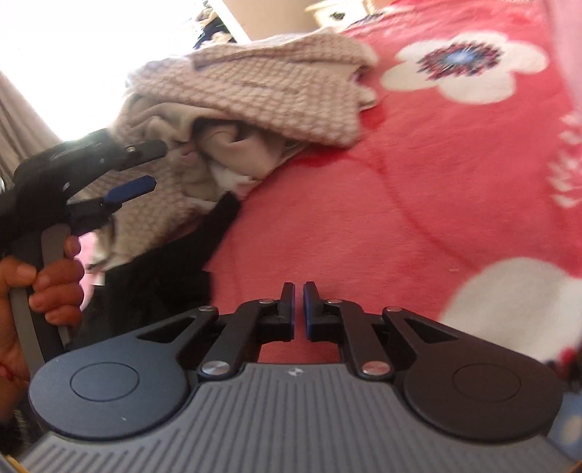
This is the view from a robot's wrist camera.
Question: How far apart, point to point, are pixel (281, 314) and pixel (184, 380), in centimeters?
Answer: 5.0

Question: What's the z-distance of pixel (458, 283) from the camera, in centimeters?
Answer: 13.4

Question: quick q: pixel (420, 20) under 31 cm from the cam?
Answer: No.

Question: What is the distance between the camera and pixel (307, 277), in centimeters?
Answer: 19.2

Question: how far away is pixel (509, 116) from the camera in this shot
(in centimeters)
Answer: 17.9

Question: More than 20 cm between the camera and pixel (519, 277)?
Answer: No.

